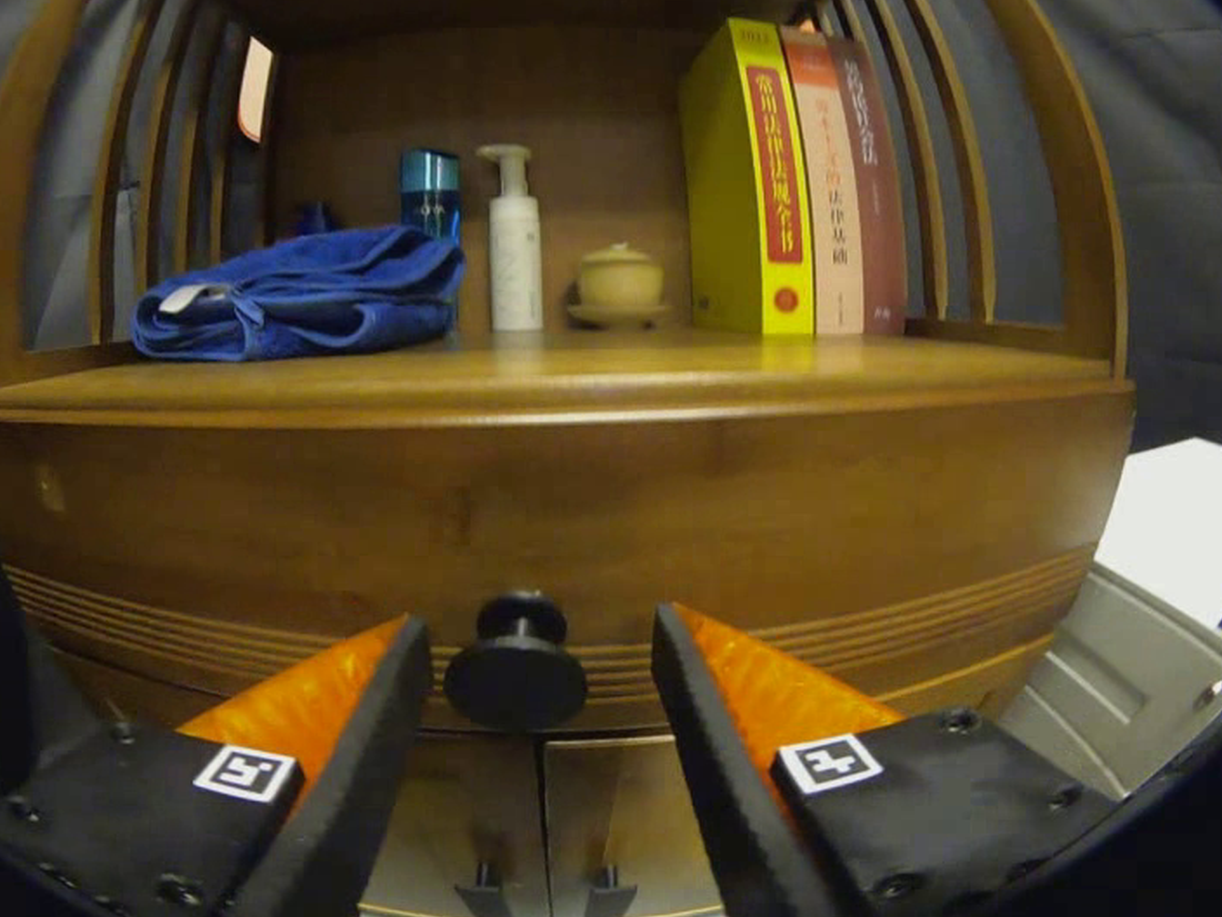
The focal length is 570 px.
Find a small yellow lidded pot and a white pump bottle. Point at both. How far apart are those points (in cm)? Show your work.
Small yellow lidded pot: pixel (618, 280), depth ~ 44.4 cm
White pump bottle: pixel (512, 245), depth ~ 47.0 cm
Difference in the image plane ~ 9.6 cm
Depth difference = 47.0 - 44.4 = 2.6 cm
Straight-line distance = sqrt(difference in the image plane**2 + depth difference**2) = sqrt(9.6**2 + 2.6**2) = 9.9 cm
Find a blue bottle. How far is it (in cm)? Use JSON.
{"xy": [431, 193], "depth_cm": 44.7}
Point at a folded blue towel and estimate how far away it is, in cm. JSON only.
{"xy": [304, 297], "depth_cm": 27.1}
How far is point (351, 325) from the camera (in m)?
0.286
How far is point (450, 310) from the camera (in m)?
0.387
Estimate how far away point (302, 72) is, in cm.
51.3
